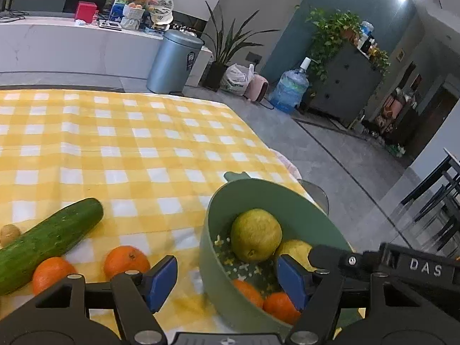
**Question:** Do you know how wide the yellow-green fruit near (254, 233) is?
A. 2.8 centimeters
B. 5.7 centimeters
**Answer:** B. 5.7 centimeters

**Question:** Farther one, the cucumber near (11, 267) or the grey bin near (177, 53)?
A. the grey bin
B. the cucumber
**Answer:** A. the grey bin

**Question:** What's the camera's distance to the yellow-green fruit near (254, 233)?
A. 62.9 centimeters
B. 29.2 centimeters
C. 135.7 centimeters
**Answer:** B. 29.2 centimeters

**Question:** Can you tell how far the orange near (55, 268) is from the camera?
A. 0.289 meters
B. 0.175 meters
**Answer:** B. 0.175 meters

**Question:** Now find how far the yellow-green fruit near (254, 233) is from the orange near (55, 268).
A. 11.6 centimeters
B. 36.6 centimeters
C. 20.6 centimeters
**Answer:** C. 20.6 centimeters

